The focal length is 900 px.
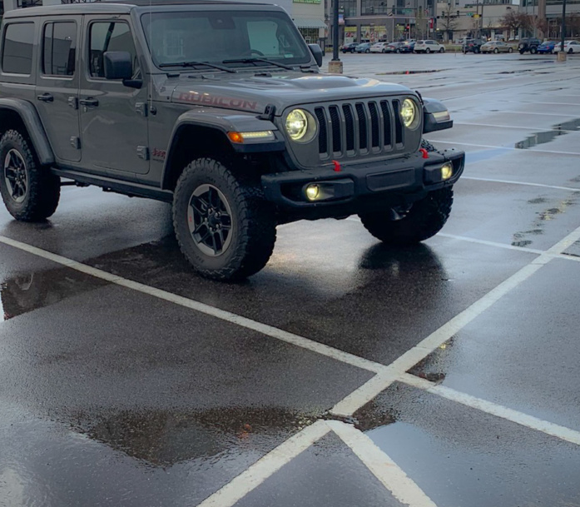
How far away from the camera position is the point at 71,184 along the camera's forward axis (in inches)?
334

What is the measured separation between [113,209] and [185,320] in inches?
162

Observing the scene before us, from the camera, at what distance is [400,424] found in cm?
443

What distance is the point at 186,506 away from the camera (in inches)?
144

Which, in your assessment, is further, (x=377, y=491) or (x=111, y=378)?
(x=111, y=378)

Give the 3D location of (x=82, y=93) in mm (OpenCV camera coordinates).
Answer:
(-1839, -1417, 7974)

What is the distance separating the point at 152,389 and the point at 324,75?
358 cm

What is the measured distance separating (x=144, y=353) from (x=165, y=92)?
2.50 metres

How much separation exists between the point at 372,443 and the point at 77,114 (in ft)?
16.3

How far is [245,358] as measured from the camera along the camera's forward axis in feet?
17.6

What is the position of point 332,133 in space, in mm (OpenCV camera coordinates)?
(314, -886, 6654)

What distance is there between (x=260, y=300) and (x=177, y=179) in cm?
134

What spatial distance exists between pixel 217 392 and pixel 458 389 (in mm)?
1290

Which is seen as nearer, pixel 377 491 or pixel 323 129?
pixel 377 491

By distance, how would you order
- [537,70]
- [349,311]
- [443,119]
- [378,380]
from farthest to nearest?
[537,70], [443,119], [349,311], [378,380]

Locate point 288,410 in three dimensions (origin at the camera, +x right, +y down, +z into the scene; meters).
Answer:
(-0.01, 0.79, 4.60)

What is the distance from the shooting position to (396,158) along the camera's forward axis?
23.0ft

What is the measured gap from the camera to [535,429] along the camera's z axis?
4351mm

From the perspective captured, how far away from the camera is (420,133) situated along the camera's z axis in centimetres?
723

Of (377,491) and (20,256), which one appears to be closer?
(377,491)

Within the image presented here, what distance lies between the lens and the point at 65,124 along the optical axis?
8282mm

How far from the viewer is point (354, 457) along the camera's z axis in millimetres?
4071

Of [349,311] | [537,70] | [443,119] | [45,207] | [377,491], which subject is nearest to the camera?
[377,491]
